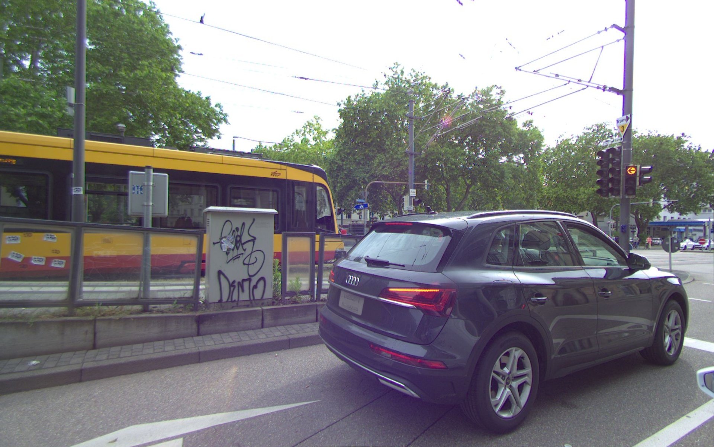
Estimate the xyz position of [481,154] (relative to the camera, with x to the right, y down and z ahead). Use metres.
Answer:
(12.55, -7.15, 37.90)

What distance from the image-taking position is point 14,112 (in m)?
19.1

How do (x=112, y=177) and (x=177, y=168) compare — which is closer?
(x=112, y=177)

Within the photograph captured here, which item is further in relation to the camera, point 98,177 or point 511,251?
point 98,177

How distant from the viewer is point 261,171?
1069cm

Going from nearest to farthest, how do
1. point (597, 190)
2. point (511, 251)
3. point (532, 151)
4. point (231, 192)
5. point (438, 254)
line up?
point (438, 254), point (511, 251), point (597, 190), point (231, 192), point (532, 151)

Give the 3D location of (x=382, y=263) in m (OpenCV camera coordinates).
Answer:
(0.18, 0.28, 2.88)

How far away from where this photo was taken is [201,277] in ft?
15.7

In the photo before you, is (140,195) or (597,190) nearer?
(140,195)

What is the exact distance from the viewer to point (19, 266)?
7.94 m

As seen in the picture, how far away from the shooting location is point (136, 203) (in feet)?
14.0

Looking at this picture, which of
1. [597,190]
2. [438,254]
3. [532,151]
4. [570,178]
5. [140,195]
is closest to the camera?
[438,254]

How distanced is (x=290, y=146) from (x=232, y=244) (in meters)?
60.2

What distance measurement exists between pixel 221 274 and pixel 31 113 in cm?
2781

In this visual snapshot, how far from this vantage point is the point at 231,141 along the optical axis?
104 feet

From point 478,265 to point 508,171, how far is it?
125 ft

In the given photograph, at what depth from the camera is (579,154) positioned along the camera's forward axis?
72.5 meters

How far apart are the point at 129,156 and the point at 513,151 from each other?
42.3 meters

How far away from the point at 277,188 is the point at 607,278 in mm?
9042

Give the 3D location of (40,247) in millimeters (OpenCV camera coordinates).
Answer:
(-7074, 461, 8111)

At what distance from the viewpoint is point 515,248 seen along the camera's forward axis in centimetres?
289

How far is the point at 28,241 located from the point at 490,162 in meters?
36.1

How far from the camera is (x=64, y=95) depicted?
3976mm
